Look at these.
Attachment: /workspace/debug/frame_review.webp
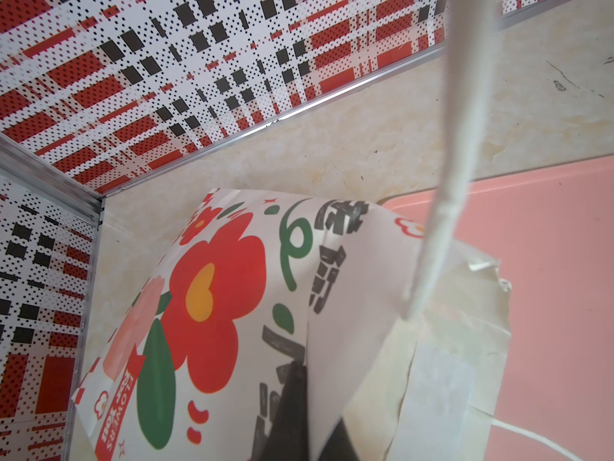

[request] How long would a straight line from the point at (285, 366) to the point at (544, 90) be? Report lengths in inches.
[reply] 19.0
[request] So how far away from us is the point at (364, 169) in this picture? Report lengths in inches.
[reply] 14.6
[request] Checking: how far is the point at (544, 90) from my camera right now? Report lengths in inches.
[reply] 14.1
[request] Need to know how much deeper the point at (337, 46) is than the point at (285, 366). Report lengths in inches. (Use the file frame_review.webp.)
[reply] 12.9
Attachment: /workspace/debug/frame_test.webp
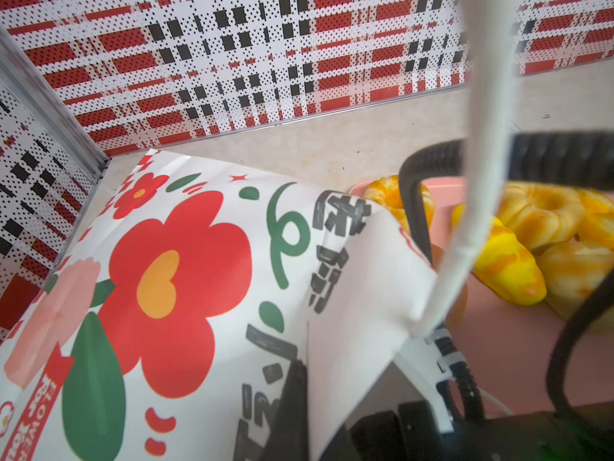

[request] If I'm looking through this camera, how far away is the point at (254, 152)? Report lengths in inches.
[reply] 18.8
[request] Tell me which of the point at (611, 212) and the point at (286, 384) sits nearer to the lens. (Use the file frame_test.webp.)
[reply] point at (286, 384)
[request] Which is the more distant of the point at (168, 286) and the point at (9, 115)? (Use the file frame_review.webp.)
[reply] point at (9, 115)
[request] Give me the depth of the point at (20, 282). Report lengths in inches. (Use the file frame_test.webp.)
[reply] 14.8
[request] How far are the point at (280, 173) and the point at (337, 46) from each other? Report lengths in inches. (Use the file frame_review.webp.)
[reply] 9.3
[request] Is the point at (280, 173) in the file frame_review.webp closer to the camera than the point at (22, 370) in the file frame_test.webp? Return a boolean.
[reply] False
